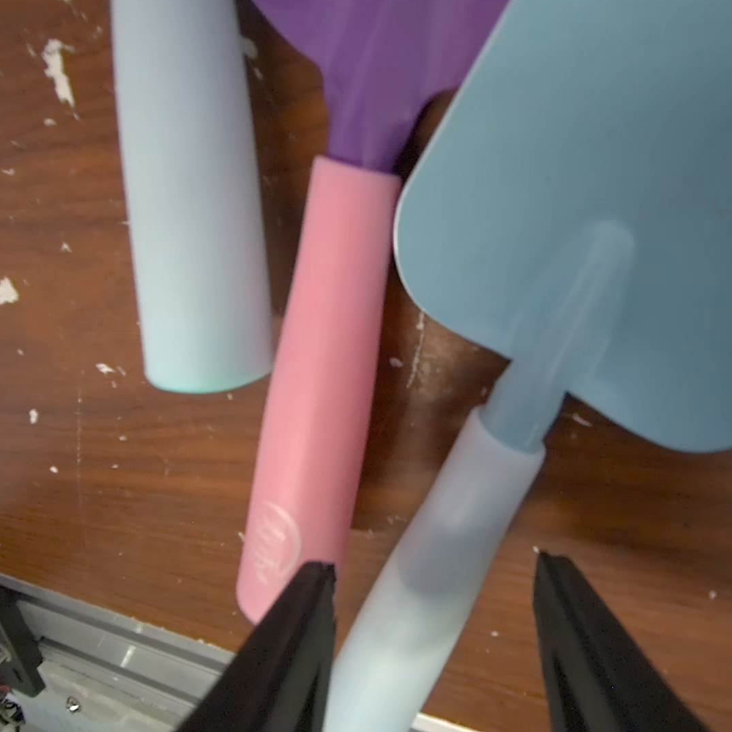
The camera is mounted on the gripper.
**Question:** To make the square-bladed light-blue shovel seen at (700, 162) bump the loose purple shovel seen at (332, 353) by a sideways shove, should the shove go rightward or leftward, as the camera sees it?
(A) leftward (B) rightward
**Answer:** (A) leftward

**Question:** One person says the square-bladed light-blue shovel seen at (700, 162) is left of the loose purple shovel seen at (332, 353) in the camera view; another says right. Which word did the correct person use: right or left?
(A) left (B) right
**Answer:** (B) right

